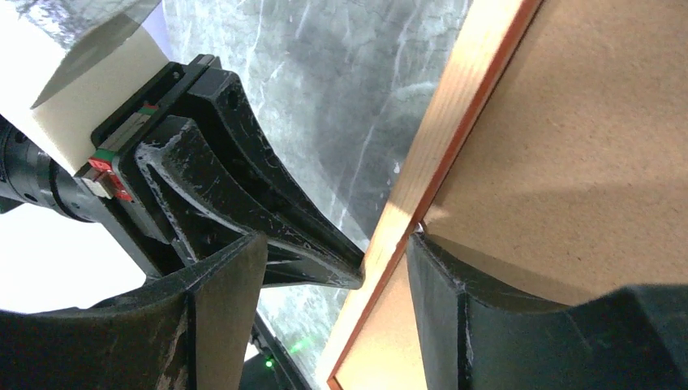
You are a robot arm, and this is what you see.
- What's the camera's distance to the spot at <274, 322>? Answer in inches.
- 17.2 inches.
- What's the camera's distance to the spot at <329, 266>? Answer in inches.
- 6.9 inches.
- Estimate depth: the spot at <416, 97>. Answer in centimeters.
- 14.6 centimeters.
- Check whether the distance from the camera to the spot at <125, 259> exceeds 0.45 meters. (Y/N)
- Y.
